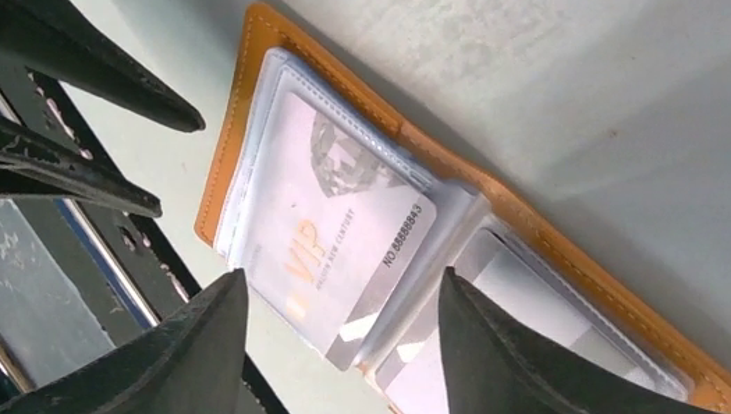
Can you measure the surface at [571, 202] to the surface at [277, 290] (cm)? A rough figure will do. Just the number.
11
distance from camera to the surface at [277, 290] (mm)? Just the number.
210
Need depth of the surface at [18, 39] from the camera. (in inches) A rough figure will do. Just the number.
6
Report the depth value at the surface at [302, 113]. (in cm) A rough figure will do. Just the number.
17
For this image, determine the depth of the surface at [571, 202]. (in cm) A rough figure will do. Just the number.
14
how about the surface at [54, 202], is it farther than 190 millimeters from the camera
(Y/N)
Y
